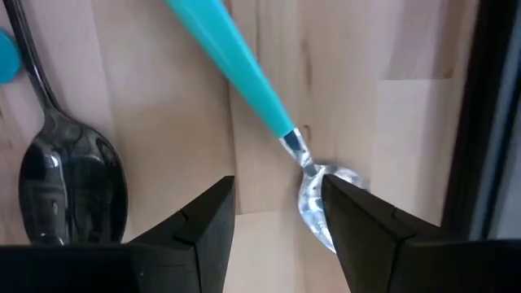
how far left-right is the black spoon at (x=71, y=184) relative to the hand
Around 9.0 cm left.
